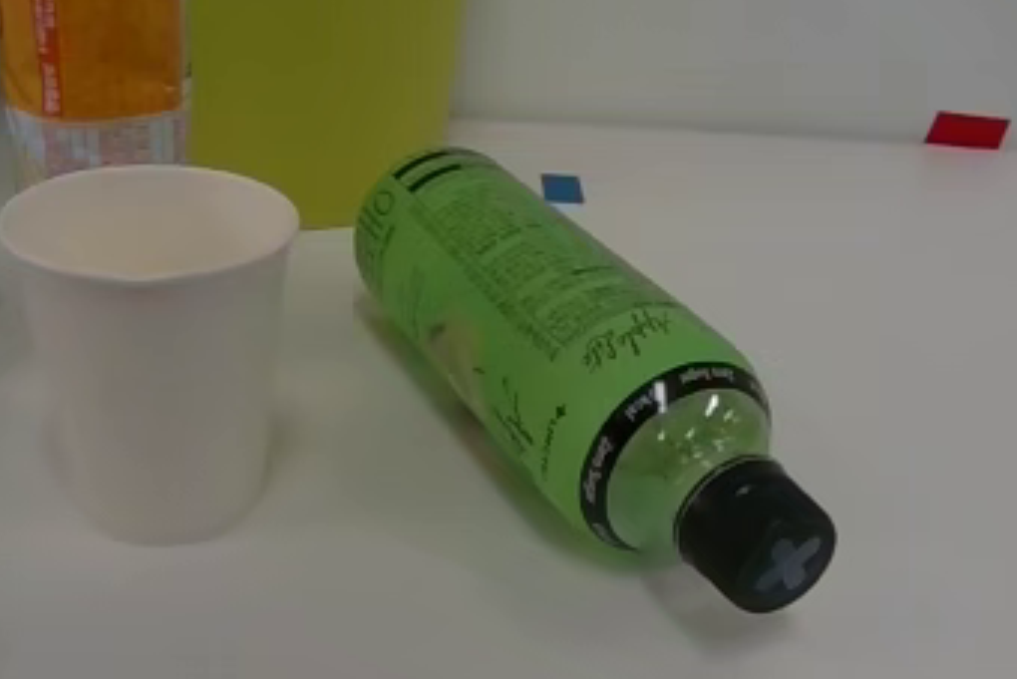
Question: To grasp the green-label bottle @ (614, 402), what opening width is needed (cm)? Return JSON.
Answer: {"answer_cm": 5.8}

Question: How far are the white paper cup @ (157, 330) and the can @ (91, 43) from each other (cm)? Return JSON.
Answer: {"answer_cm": 9.8}

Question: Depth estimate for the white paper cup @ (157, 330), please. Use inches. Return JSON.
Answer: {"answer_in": 10.5}

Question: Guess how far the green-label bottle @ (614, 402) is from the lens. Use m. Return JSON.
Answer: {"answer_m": 0.284}

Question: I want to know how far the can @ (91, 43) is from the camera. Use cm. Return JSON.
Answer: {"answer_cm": 31.2}

